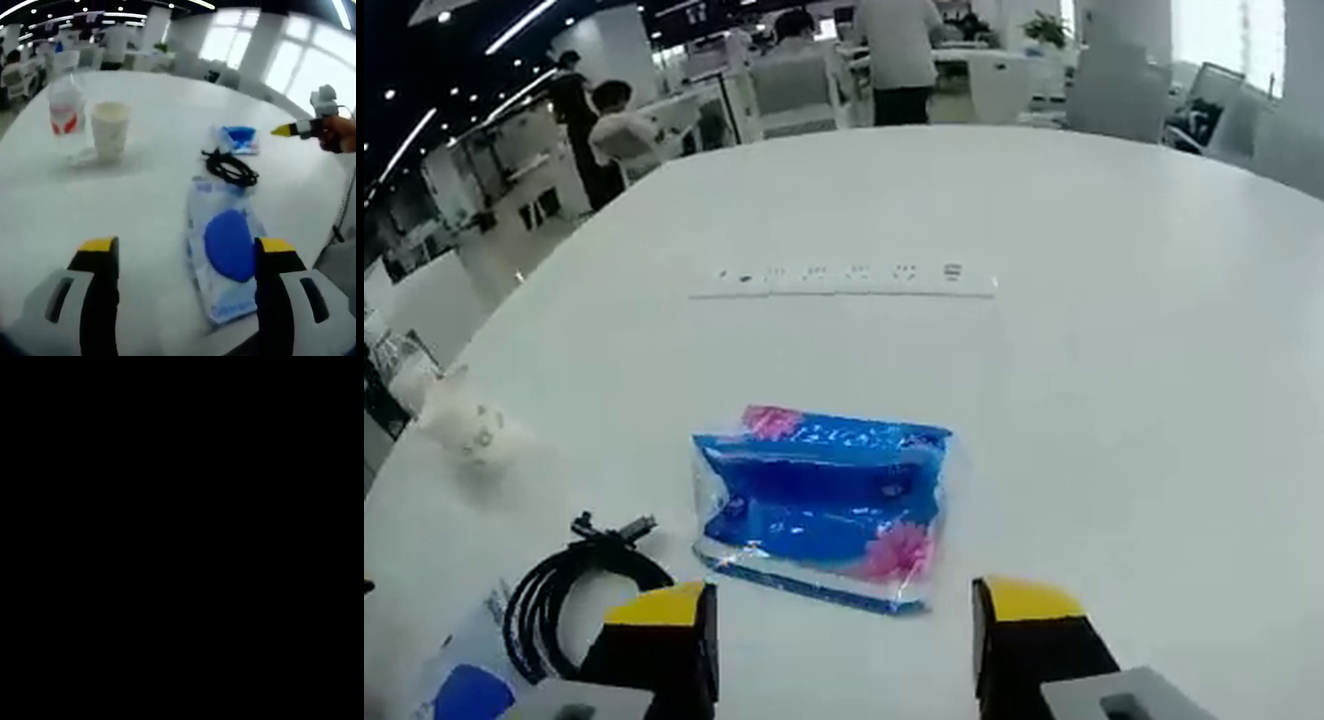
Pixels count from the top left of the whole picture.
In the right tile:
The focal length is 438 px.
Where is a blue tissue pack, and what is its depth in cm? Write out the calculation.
Position in the image: (825, 506)
Opposite edges: (803, 593), (825, 414)
Span in pixels = sqrt((825 - 803)^2 + (593 - 414)^2) = 180 px
True span ≈ 9.2 cm
Depth = focal length * true span / span in pixels = 438 * 9.2 / 180 = 22.4 cm
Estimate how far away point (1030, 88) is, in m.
1.98
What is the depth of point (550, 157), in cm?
313.1
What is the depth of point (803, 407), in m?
0.28
